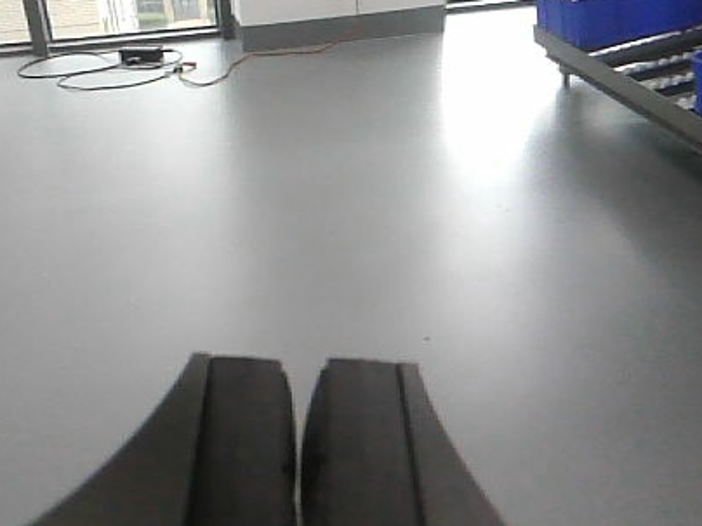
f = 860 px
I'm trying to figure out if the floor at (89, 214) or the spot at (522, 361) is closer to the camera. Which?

spot at (522, 361)

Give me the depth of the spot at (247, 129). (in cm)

268.1

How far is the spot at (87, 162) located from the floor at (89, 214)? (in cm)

36.6

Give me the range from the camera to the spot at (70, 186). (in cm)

234.4

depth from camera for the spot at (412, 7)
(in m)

3.508

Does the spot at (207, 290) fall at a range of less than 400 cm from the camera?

Yes

